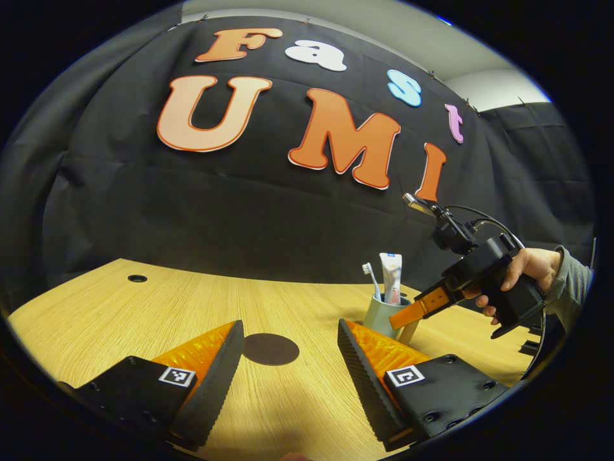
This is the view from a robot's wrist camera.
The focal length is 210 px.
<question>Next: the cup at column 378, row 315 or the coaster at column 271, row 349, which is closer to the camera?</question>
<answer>The coaster</answer>
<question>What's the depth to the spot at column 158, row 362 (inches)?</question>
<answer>2.4 inches</answer>
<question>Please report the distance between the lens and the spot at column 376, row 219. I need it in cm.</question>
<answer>69.6 centimetres</answer>
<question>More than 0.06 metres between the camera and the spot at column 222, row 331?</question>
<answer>Yes</answer>
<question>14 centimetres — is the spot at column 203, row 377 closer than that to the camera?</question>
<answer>Yes</answer>
